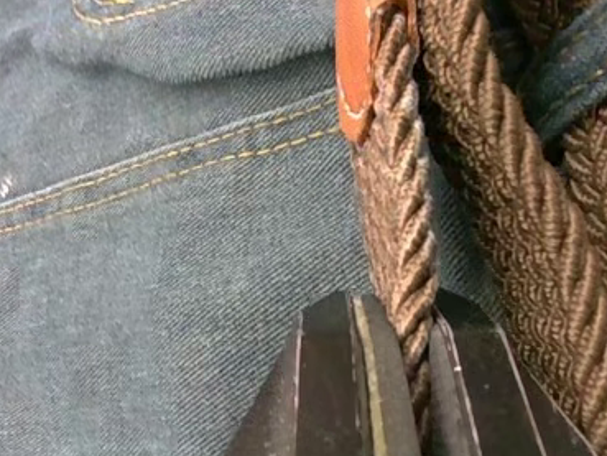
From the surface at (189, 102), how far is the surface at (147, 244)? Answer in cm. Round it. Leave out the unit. 4
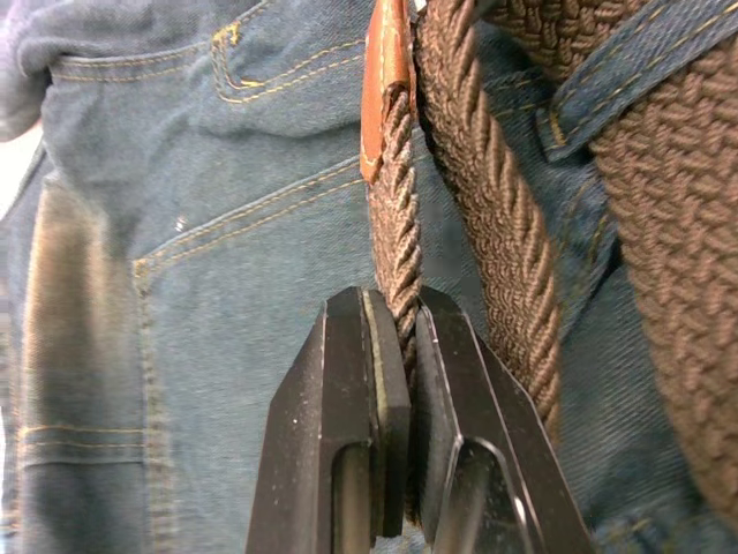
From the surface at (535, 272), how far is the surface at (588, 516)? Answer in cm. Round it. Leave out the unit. 7
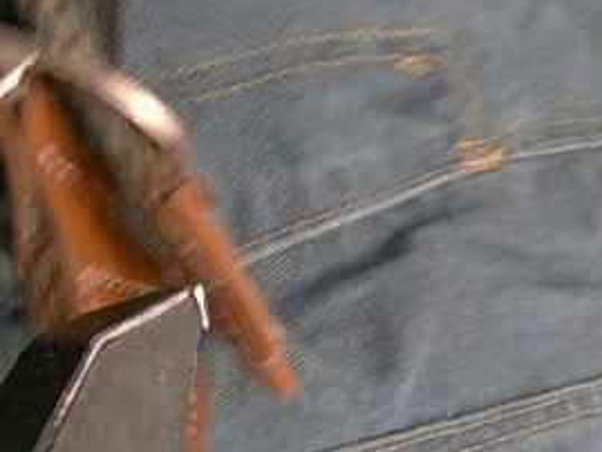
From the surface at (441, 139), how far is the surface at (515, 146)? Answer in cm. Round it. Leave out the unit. 3
